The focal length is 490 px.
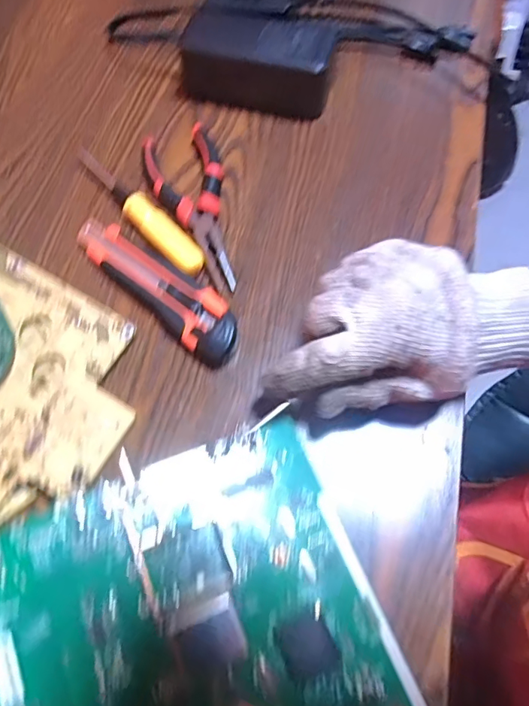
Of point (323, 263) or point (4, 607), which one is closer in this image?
point (4, 607)

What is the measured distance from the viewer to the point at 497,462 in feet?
2.128

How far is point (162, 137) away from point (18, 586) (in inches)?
13.89

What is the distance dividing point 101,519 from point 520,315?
24.5cm

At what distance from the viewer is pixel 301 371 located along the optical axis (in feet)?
0.921

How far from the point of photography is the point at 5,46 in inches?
18.82

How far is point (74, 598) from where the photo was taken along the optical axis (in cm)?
19.6

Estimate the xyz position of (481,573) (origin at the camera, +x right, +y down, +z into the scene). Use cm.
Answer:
(19.9, 20.3, 46.7)

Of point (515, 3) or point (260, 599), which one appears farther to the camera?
point (515, 3)

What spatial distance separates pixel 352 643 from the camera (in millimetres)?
209

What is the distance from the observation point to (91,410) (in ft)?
1.054

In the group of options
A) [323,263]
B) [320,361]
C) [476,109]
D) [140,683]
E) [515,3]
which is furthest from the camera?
[515,3]

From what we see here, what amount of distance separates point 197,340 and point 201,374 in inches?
0.94

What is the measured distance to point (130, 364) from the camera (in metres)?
0.340

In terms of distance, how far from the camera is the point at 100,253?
1.198 ft

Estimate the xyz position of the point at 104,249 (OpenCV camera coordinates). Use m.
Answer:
(-0.123, -0.079, 0.365)

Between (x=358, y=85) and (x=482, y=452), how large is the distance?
18.38 inches

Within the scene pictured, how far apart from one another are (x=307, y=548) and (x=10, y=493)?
197 mm

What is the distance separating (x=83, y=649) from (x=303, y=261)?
280 millimetres

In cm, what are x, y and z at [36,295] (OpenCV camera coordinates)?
(-17.0, -4.3, 35.4)

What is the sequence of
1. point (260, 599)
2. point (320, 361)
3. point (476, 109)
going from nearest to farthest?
point (260, 599) < point (320, 361) < point (476, 109)

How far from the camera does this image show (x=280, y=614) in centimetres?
20.8
